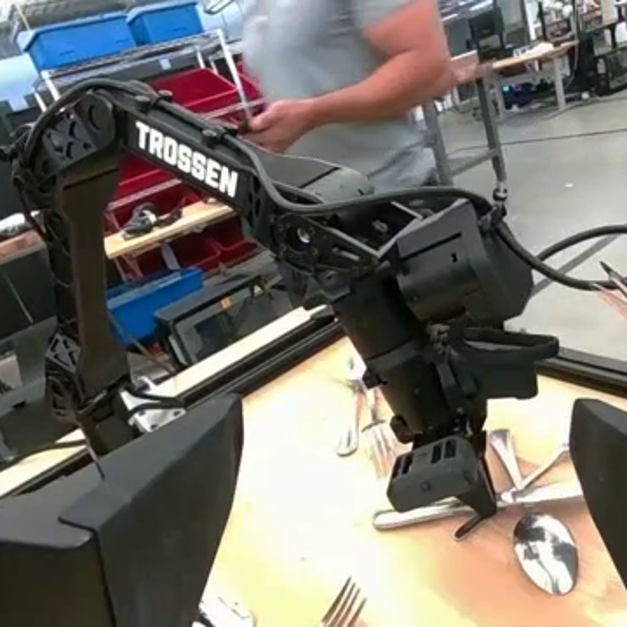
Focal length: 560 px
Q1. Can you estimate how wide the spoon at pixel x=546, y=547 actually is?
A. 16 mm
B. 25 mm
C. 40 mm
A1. C

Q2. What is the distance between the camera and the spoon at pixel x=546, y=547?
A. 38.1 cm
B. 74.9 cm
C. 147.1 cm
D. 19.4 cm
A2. A

